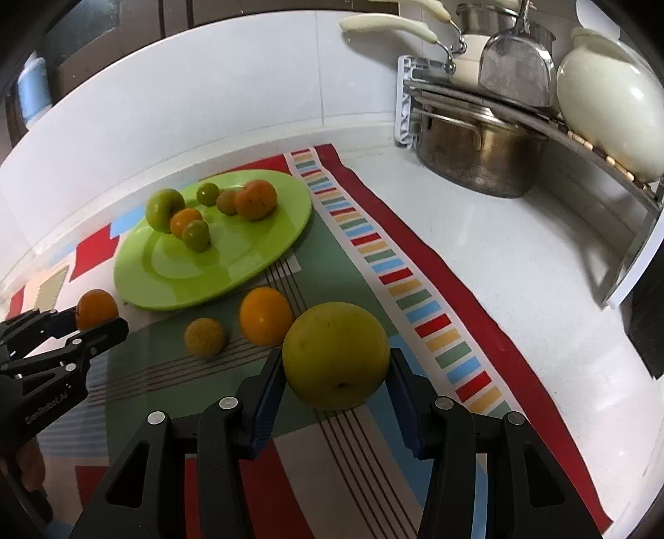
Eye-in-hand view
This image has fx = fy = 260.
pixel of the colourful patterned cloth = (419, 265)
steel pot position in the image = (477, 161)
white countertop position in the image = (519, 265)
